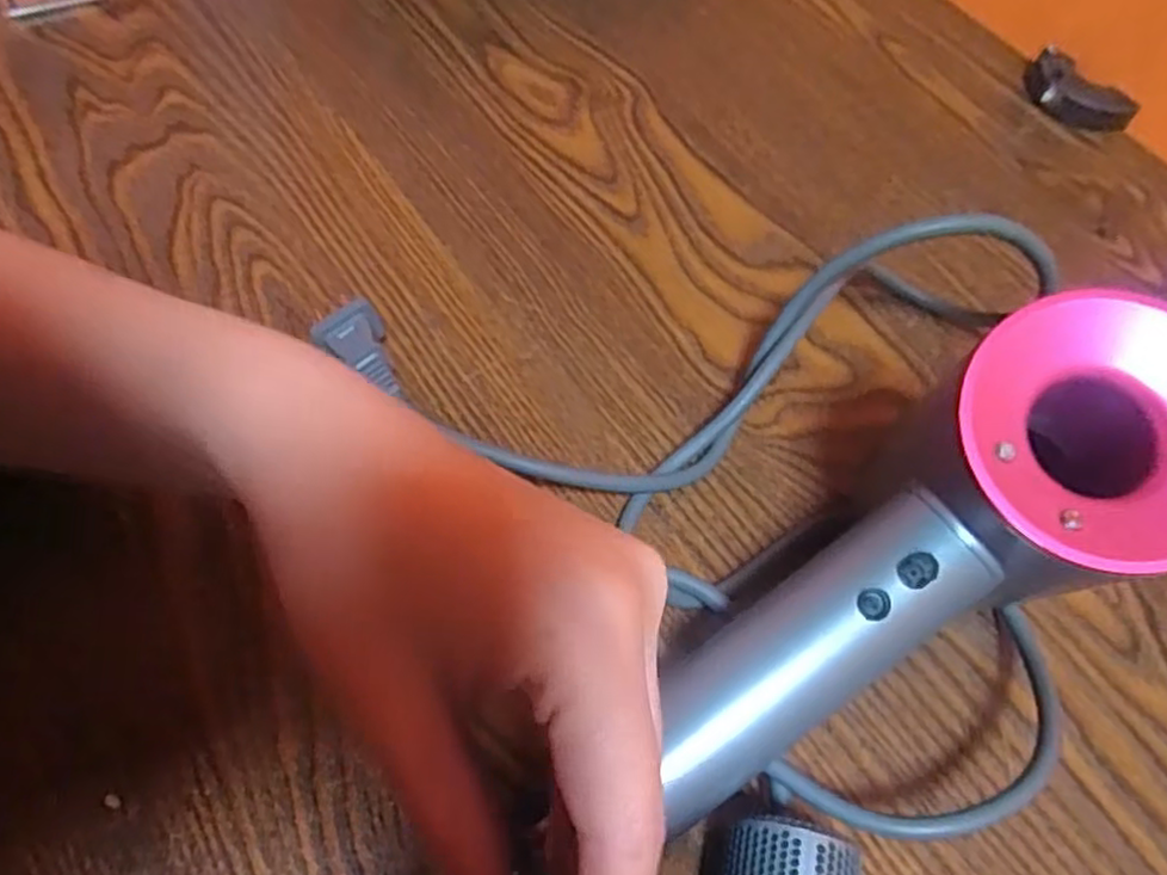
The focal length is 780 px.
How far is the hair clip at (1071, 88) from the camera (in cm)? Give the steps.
Edges: (1025, 64), (1124, 129)
True size ~ 6.4 cm
Size in the image = sqrt((1124 - 1025)**2 + (129 - 64)**2) = 118 px
Depth = focal length * true size / size in the image = 780 * 6.4 / 118 = 42.3 cm
